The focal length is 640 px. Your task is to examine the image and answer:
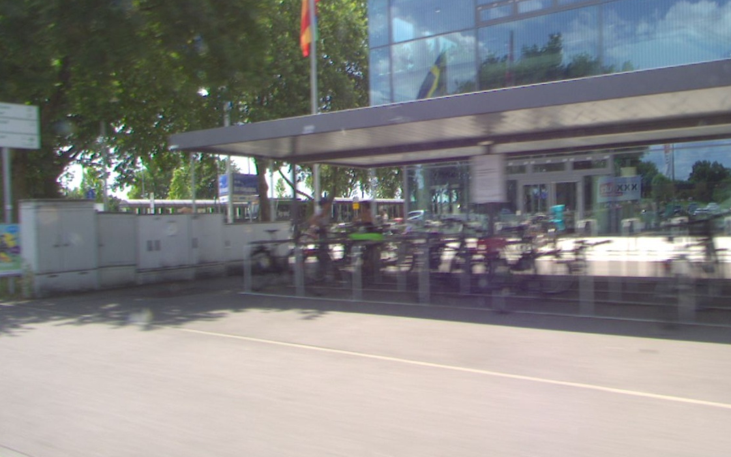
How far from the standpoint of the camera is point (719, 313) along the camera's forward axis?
24.3 feet

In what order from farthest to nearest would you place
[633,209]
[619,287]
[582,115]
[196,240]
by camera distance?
1. [633,209]
2. [196,240]
3. [619,287]
4. [582,115]

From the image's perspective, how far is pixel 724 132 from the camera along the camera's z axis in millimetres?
9613

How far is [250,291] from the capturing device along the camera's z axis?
11.3m

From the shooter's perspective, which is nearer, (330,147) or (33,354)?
(33,354)

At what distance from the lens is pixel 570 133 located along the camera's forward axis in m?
9.02

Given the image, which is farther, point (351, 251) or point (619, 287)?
point (351, 251)

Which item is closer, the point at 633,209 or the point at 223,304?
the point at 223,304

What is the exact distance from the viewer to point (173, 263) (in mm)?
13668

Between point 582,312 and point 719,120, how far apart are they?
3.00 meters

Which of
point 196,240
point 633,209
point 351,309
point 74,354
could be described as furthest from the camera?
point 633,209

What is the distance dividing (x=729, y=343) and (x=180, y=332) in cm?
610

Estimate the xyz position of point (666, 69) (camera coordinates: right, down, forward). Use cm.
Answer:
(298, -152, 600)

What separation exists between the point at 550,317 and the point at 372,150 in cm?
485

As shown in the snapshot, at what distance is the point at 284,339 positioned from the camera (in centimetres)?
725

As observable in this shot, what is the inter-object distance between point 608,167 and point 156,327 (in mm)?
18976

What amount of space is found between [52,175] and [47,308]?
90.2 feet

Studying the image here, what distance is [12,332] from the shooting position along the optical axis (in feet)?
27.9

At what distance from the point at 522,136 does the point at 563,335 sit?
3.71 meters

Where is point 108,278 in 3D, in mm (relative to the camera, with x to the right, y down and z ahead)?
(-4642, 882, 12631)

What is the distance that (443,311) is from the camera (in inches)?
338

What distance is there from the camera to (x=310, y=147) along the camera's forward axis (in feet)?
36.3

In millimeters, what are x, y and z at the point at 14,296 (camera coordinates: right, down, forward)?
(-5801, 1106, 11787)
